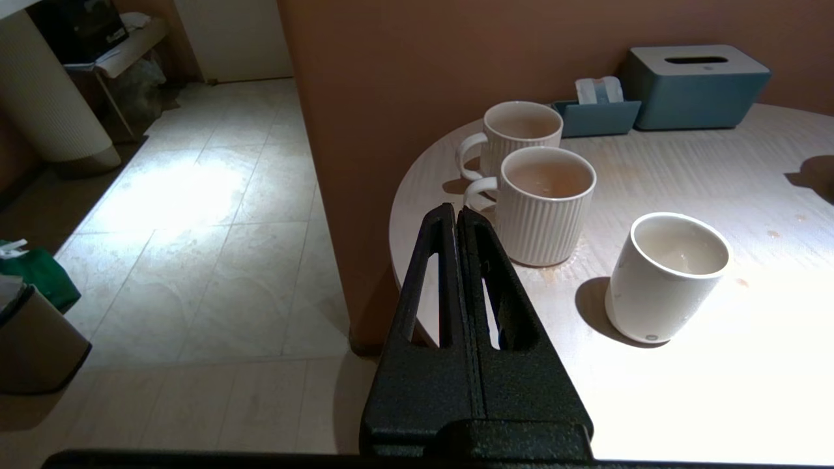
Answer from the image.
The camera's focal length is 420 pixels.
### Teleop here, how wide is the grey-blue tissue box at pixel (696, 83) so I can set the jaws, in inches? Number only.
5.3

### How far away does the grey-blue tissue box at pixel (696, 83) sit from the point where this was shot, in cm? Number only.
60.8

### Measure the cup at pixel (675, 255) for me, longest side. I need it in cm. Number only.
11.8

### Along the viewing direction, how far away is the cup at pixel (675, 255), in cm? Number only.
37.7

